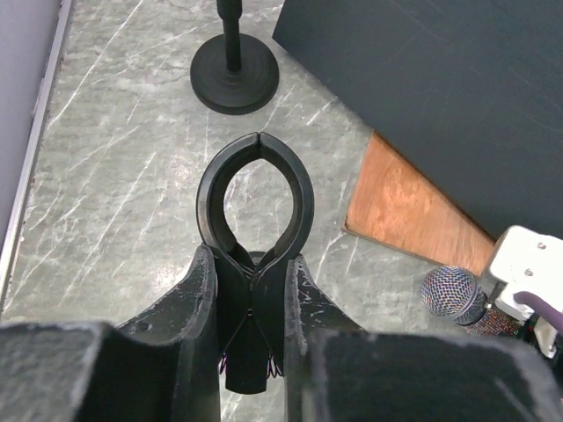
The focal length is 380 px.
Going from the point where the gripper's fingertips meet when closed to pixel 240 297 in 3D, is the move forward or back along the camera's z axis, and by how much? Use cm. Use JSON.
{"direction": "back", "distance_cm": 5.4}

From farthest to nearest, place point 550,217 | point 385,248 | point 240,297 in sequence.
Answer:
point 385,248, point 550,217, point 240,297

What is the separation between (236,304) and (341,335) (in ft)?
0.20

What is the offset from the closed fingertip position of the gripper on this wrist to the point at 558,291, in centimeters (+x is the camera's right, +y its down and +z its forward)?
(17.3, 3.0, 7.7)

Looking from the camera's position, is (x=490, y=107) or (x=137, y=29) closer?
(x=490, y=107)

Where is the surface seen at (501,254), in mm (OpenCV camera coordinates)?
(144, 28, 247)

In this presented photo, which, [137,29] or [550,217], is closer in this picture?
[550,217]

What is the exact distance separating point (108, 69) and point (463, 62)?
0.40 metres

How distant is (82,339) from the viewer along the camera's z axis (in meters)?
0.03

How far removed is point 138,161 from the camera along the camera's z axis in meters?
0.44

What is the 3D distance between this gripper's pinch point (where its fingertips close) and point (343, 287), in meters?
0.29

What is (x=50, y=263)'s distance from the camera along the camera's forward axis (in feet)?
1.34

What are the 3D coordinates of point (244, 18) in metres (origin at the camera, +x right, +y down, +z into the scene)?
(-0.050, -0.256, 0.501)

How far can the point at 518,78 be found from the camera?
1.055 feet

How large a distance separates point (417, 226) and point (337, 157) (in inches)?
4.82

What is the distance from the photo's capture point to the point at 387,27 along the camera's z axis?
1.209 feet

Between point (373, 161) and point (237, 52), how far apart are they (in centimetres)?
20.0

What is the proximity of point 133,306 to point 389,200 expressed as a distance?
0.31 m

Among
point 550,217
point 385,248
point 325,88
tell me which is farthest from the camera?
point 325,88

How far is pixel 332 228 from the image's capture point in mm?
438

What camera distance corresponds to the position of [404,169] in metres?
0.45

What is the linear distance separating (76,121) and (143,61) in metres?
0.11

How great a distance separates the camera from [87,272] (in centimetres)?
40.8

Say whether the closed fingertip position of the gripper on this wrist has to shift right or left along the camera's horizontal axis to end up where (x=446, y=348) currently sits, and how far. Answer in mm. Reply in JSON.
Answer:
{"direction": "right", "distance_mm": 22}

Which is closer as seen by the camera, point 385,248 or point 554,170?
point 554,170

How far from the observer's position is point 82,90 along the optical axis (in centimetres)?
46.2

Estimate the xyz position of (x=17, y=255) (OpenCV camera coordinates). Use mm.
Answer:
(-290, 49, 408)
